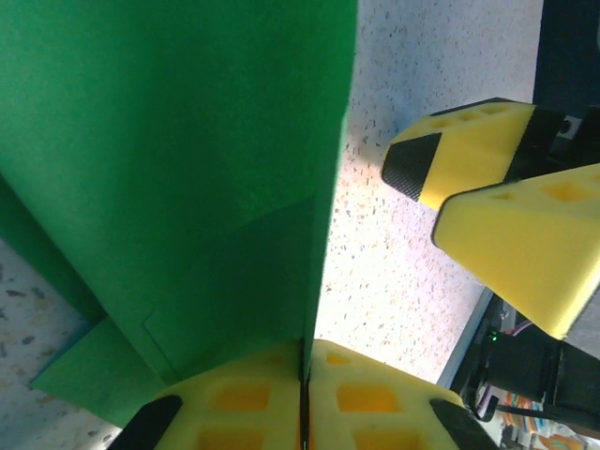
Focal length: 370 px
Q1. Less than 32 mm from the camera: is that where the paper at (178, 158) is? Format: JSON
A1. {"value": false}

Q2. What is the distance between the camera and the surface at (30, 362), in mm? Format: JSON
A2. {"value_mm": 69}

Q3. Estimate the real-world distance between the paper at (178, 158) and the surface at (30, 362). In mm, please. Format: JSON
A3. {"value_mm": 48}

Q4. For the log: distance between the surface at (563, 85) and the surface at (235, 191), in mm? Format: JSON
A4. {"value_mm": 655}

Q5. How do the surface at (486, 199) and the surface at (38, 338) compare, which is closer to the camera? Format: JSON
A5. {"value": "surface at (38, 338)"}

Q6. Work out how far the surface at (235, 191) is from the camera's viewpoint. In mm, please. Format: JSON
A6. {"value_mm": 81}

